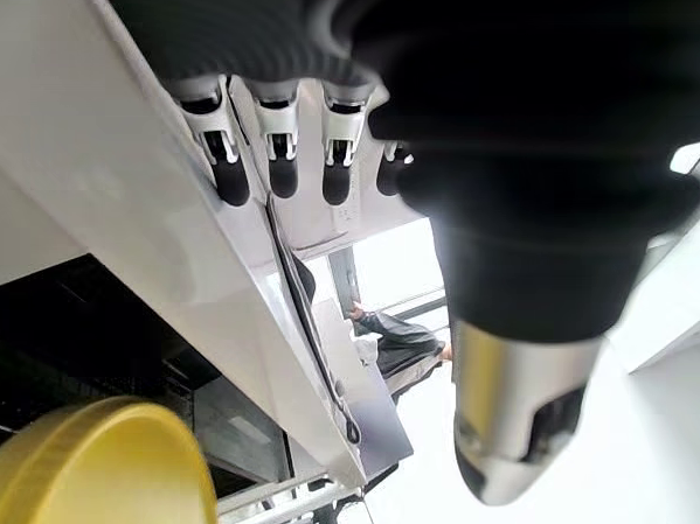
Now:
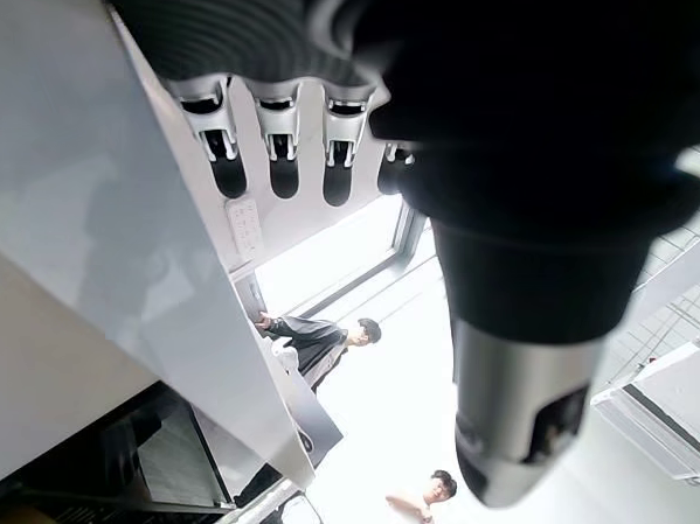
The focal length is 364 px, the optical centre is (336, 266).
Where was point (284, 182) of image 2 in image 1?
on the gripper
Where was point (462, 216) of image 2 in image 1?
on the gripper
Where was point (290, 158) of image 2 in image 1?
on the gripper
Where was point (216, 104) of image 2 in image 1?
on the gripper
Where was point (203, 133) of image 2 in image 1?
on the gripper
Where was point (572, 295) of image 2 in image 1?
on the gripper
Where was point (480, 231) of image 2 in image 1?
on the gripper
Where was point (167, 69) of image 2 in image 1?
on the gripper
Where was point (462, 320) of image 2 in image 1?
on the gripper
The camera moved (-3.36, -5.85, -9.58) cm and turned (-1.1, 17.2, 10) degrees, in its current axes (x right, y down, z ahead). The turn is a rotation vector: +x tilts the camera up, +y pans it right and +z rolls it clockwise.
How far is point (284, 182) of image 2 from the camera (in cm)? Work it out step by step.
In image 1: it moves with the camera, so can't triangulate
Depth ≈ 16.0 cm
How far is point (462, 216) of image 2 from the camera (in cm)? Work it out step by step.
In image 1: it moves with the camera, so can't triangulate
Depth ≈ 6.5 cm
